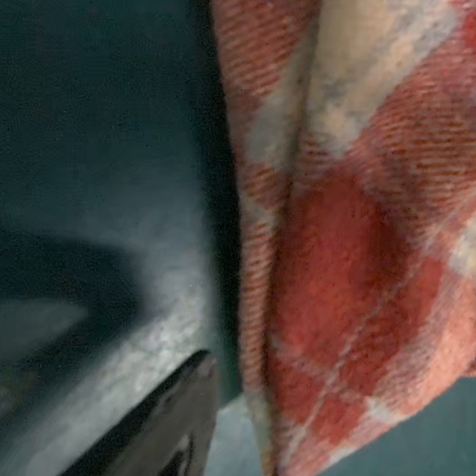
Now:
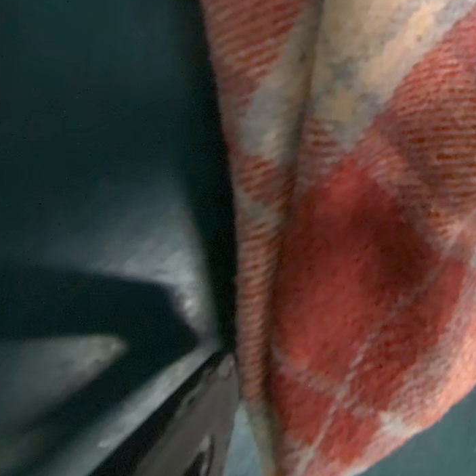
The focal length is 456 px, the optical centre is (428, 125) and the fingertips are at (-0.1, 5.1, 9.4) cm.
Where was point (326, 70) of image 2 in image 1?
[319, 91]
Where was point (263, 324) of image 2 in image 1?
[262, 314]
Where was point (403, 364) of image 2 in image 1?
[387, 354]
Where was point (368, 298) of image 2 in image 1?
[355, 294]
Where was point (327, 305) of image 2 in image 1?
[319, 297]
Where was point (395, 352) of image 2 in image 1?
[380, 343]
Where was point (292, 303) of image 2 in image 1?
[288, 294]
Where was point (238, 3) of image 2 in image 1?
[246, 34]
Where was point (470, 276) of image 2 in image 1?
[448, 275]
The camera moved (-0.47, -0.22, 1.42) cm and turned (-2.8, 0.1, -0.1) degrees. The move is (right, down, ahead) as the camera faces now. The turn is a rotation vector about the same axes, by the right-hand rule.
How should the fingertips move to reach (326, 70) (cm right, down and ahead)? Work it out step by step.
Same point in image 1: (319, 91)
Lens distortion: small
With the camera's turn undone = (319, 91) rotated by (2.8, -0.1, 0.1) degrees = (318, 68)
Shift in x = 318 - 326 = -8 px, too small to triangulate
Depth by eye: about 7.9 cm
Right of the camera = (x - centre x) * depth / focal length = (326 - 428) * 7.9 / 456 = -1.8 cm
Down from the camera = (y - centre y) * depth / focal length = (70 - 125) * 7.9 / 456 = -1.0 cm
From the fingertips = (right, down, depth) - fingertips = (-1.8, -1.0, 7.9) - (-0.1, 5.1, 9.4) = (-1.7, -6.1, -1.5) cm
Between the fingers? no
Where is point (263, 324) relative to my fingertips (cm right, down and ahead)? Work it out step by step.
Same point in image 1: (262, 314)
Lens distortion: small
With the camera's turn undone = (262, 314) rotated by (2.8, -0.1, 0.1) degrees = (264, 288)
Shift in y = 288 - 324 = -36 px
Pixels from centre = 288 - 125 = 163 px
Depth = (focal length * move down - pixels from centre * move ahead) / shift = (456 * (-0.22) - 163 * 1.42) / (-36) = (-100.32 - 231.46) / (-36) = -331.78 / (-36) = 9.2 cm
Right of the camera: about -3.3 cm
Down from the camera: about 3.8 cm
From the fingertips = (right, down, depth) - fingertips = (-3.3, 3.8, 9.2) - (-0.1, 5.1, 9.4) = (-3.2, -1.3, -0.2) cm
Between the fingers? maybe
